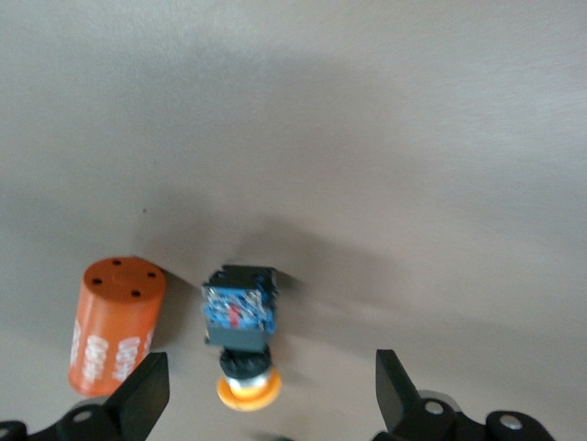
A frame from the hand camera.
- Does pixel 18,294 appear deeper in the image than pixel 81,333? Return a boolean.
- true
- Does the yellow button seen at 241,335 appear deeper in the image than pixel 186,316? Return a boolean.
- false
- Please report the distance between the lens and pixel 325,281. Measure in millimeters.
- 204 millimeters
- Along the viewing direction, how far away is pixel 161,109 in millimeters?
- 190 millimeters
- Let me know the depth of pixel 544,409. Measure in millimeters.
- 200 millimeters
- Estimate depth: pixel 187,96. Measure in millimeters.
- 184 millimeters
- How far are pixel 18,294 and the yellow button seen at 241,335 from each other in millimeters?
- 192 millimeters
